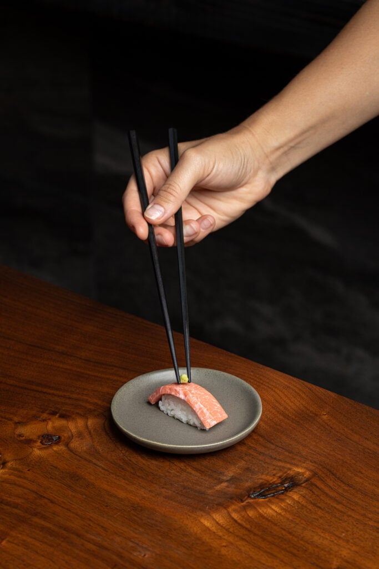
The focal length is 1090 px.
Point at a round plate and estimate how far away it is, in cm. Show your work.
Position in the image: (175, 430)
Endpoints: (112, 414), (261, 410)
Size in pixels = sqrt((261 - 112)^2 + (414 - 410)^2) = 149 px
Real size ≈ 12.7 cm
Depth = focal length * real size / size in pixels = 1090 * 12.7 / 149 = 92.9 cm
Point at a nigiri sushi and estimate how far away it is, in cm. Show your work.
Position in the image: (189, 404)
Endpoints: (153, 392), (226, 418)
Size in pixels = sqrt((226 - 153)^2 + (418 - 392)^2) = 77 px
Real size ≈ 6.5 cm
Depth = focal length * real size / size in pixels = 1090 * 6.5 / 77 = 92.0 cm
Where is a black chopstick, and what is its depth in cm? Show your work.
Position in the image: (180, 256)
Endpoints: (171, 128), (188, 380)
Size in pixels = sqrt((188 - 171)^2 + (380 - 128)^2) = 253 px
Real size ≈ 23.9 cm
Depth = focal length * real size / size in pixels = 1090 * 23.9 / 253 = 103.0 cm
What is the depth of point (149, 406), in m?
0.948
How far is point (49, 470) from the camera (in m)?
0.879
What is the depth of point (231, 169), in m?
1.141
